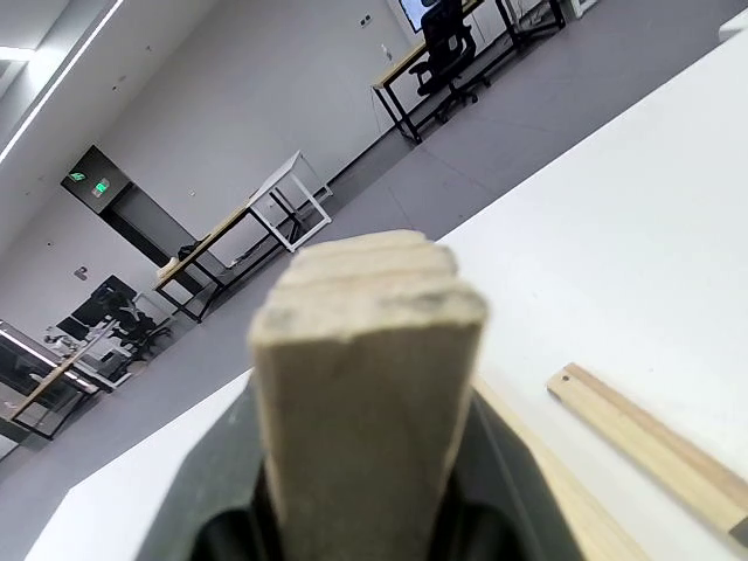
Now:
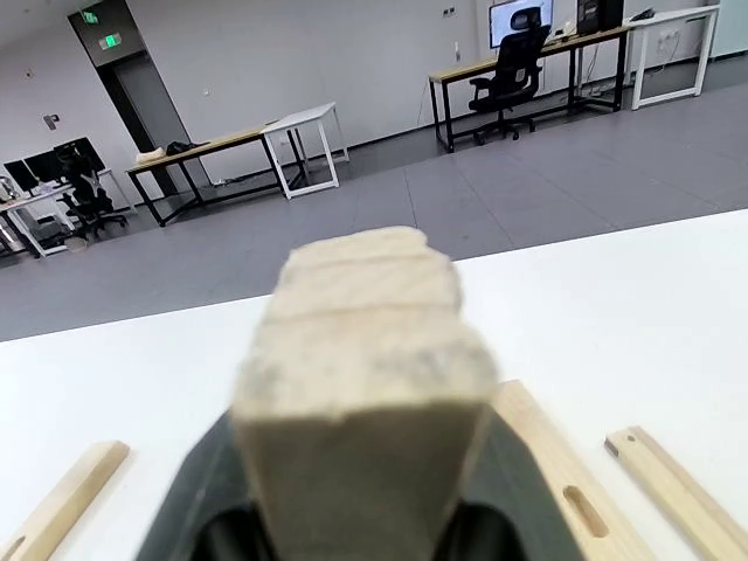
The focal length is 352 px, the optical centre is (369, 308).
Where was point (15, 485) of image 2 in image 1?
out of view
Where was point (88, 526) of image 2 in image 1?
out of view
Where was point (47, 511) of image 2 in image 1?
out of view
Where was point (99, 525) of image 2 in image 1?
out of view
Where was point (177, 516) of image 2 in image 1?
on the gripper
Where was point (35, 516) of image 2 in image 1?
out of view
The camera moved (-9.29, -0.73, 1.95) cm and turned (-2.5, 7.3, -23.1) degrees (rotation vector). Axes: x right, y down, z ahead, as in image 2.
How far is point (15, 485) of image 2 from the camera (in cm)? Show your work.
Match in image 1: out of view, so can't triangulate
Depth by eye: about 32.3 cm
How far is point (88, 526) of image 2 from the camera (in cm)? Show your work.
Match in image 1: out of view, so can't triangulate
Depth by eye: about 26.9 cm
